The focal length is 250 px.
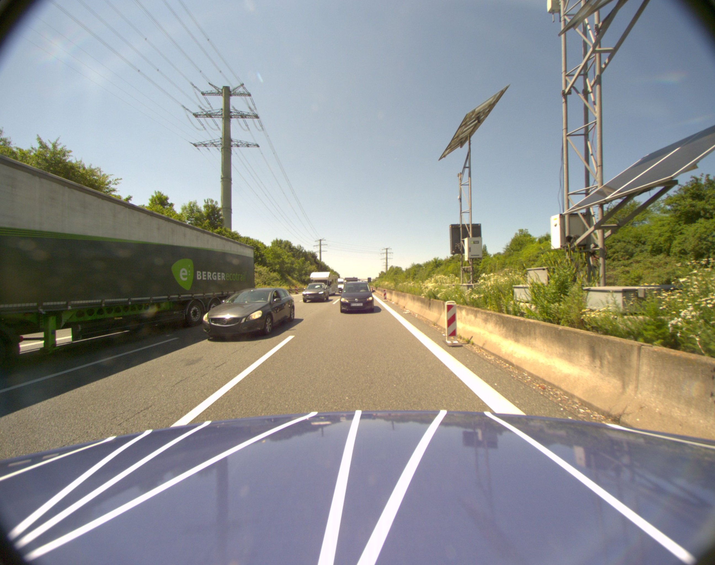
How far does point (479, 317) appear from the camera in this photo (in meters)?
5.80

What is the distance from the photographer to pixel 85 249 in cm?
578

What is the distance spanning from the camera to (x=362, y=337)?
301 inches

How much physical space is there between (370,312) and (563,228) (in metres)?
9.82

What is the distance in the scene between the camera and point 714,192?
20883mm

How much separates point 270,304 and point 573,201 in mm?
7979

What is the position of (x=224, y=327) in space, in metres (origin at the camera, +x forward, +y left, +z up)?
(6.77, 3.63, -1.15)

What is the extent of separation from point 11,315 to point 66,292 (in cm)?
94

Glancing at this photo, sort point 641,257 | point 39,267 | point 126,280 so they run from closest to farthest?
point 39,267
point 126,280
point 641,257

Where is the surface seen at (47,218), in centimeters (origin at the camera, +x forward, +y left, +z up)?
(508, 632, 134)

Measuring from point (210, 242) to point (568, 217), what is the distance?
38.9ft

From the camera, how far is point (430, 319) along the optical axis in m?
9.48

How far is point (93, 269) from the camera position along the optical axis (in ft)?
19.6

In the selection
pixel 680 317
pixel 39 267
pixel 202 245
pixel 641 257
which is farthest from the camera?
pixel 641 257

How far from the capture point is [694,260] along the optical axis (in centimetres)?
1970

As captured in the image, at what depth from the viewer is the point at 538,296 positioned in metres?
4.34

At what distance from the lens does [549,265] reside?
148 inches

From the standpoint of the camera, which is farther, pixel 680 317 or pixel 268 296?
pixel 268 296

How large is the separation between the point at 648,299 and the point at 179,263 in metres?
11.6

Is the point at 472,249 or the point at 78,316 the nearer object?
the point at 78,316

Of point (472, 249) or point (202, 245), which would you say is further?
point (202, 245)

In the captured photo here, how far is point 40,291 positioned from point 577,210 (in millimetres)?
9954

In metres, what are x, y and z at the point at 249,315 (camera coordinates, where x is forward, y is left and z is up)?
(7.24, 3.17, -0.86)
